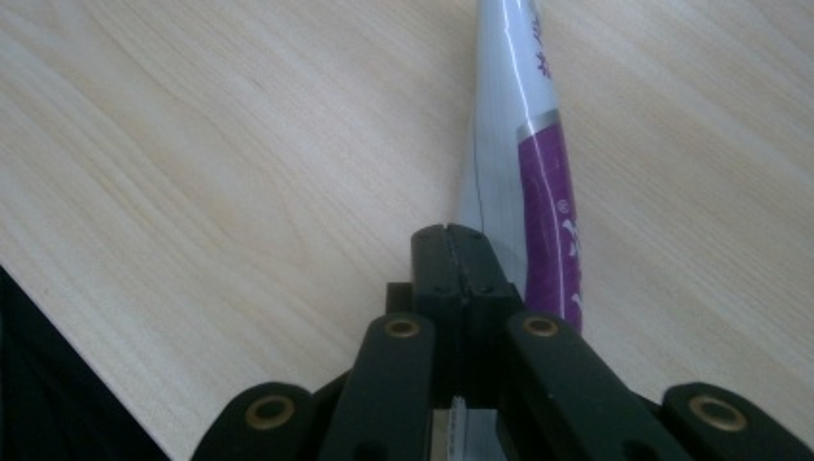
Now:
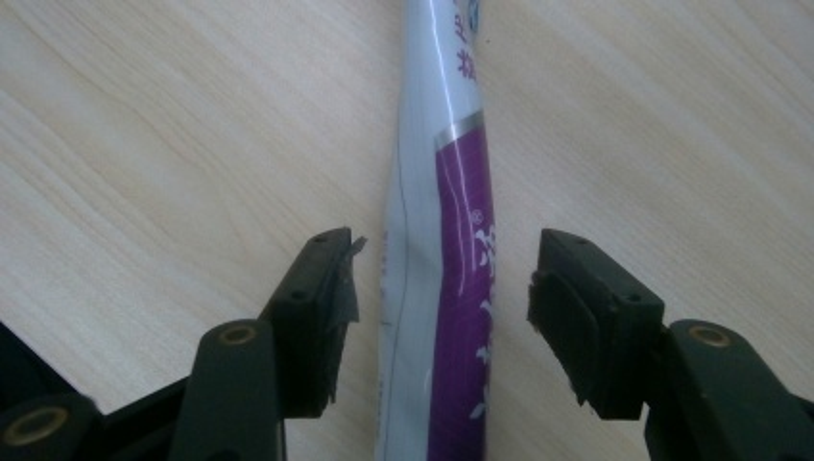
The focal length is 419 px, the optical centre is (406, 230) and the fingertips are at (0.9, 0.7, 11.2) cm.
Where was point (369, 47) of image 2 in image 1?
[433, 66]
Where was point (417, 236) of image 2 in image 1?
[495, 231]
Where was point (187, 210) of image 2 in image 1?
[248, 211]
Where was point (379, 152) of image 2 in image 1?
[442, 161]
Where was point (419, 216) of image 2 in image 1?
[498, 211]
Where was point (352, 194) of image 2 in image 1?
[415, 200]
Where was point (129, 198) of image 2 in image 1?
[192, 198]
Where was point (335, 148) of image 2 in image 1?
[398, 157]
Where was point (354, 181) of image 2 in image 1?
[417, 187]
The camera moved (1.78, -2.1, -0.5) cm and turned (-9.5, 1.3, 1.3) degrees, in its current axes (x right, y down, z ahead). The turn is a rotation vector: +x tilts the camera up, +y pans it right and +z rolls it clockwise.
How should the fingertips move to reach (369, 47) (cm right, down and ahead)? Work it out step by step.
In image 1: (433, 66)
Lens distortion: small
Without the rotation = (433, 66) rotated by (9.5, -1.3, -1.3) degrees = (420, -21)
Shift in y = -21 − 47 = -68 px
Pixels from centre = -21 − 230 = -251 px
Depth = (focal length × move down − pixels from centre × move ahead) / shift = (419 × (-2.1) − (-251) × (-0.5)) / (-68) = (-879.9 − 125.5) / (-68) = -1005.4 / (-68) = 14.8 cm
Right of the camera = (x − centre x) × depth / focal length = (369 − 406) × 14.8 / 419 = -1.3 cm
Down from the camera = (y − centre y) × depth / focal length = (47 − 230) × 14.8 / 419 = -6.5 cm
From the fingertips = (right, down, depth) − fingertips = (-1.3, -6.5, 14.8) − (0.9, 0.7, 11.2) = (-2.2, -7.2, 3.6) cm
Between the fingers? no
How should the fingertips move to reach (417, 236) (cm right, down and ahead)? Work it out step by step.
In image 1: (495, 231)
Lens distortion: small
Without the rotation = (495, 231) rotated by (9.5, -1.3, -1.3) degrees = (485, 159)
Shift in y = 159 − 236 = -77 px
Pixels from centre = 159 − 230 = -71 px
Depth = (focal length × move down − pixels from centre × move ahead) / shift = (419 × (-2.1) − (-71) × (-0.5)) / (-77) = (-879.9 − 35.5) / (-77) = -915.4 / (-77) = 11.9 cm
Right of the camera = (x − centre x) × depth / focal length = (417 − 406) × 11.9 / 419 = 0.3 cm
Down from the camera = (y − centre y) × depth / focal length = (236 − 230) × 11.9 / 419 = 0.2 cm
From the fingertips = (right, down, depth) − fingertips = (0.3, 0.2, 11.9) − (0.9, 0.7, 11.2) = (-0.6, -0.5, 0.7) cm
Between the fingers? maybe
